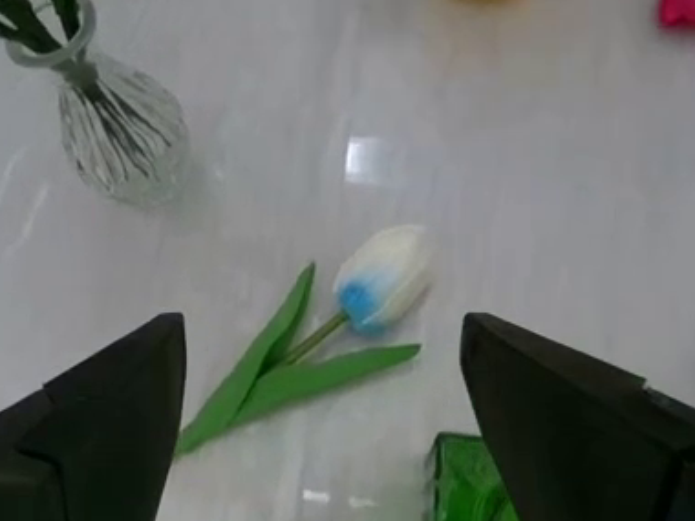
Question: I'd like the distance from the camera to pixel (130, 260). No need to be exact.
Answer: The distance between the lens and pixel (130, 260) is 0.30 metres.

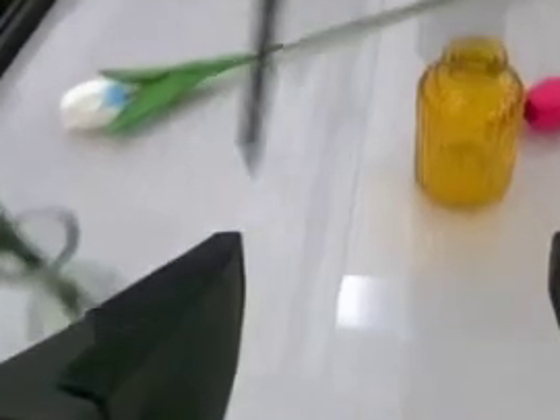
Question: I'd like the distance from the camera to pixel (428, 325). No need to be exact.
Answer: The distance between the lens and pixel (428, 325) is 0.36 metres.

